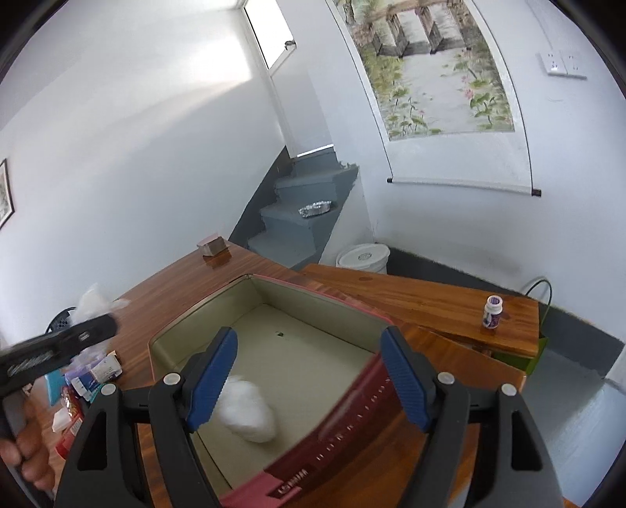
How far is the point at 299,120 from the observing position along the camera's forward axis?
1.739 metres

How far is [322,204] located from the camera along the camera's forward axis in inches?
55.82

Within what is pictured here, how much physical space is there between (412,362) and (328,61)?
1.525 m

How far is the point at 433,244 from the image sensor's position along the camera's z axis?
112.7 centimetres

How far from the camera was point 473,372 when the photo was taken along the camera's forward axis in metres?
0.153

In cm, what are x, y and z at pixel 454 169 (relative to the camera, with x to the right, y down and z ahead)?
(60.9, -41.0, 80.7)

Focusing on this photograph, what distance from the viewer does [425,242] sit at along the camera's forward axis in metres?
1.177

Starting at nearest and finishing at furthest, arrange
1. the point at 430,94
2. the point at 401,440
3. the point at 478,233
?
the point at 401,440, the point at 430,94, the point at 478,233

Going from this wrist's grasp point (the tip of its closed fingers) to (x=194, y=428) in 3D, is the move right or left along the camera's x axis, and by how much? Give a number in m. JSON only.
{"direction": "left", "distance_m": 0.036}

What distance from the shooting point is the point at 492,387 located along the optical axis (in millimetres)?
131

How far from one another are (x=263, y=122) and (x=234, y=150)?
1.301ft

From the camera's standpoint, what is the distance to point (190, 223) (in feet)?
5.987

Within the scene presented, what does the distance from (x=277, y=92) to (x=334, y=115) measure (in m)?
0.925

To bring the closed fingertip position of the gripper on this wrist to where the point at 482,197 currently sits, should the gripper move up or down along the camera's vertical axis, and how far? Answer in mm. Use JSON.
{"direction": "up", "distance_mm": 318}

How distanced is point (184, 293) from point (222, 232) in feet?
5.220

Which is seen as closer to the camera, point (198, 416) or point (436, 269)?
point (198, 416)

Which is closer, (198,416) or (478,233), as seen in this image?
(198,416)

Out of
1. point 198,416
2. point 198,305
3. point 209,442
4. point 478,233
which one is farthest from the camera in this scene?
point 478,233

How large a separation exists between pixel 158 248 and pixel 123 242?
33.6cm

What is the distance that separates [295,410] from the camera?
0.182 meters

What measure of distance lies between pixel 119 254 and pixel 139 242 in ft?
0.720

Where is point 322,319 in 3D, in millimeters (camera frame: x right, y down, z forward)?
(16, 55, 250)

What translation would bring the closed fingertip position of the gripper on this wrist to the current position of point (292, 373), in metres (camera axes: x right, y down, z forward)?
(-0.016, 0.069, 0.093)

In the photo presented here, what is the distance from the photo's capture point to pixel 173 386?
6.3cm

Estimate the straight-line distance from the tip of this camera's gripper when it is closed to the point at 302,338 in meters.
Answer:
0.141

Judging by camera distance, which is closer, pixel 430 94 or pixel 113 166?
pixel 430 94

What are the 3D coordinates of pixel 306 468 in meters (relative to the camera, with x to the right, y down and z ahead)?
(-0.001, 0.127, 0.113)
